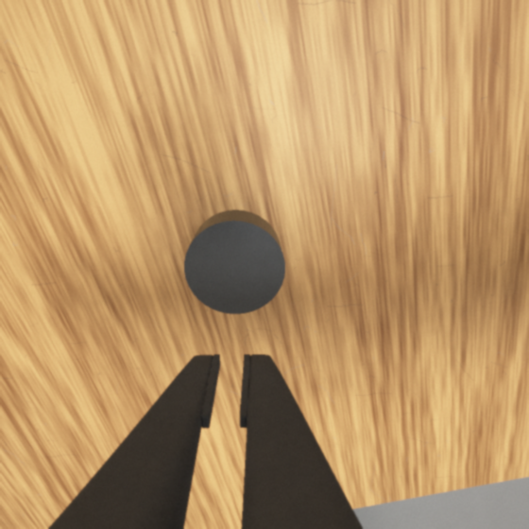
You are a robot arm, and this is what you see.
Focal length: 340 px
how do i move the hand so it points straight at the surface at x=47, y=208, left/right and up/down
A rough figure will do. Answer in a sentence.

The planar move that aligns the end effector with the surface at x=47, y=208 is 11 cm to the left and 3 cm up.

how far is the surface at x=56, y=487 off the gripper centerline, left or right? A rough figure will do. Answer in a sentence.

In the left-right direction, the surface at x=56, y=487 is displaced from the claw by 16 cm to the left.

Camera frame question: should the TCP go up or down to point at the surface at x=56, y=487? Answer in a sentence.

In the camera picture, the vertical way to aim at the surface at x=56, y=487 is down.

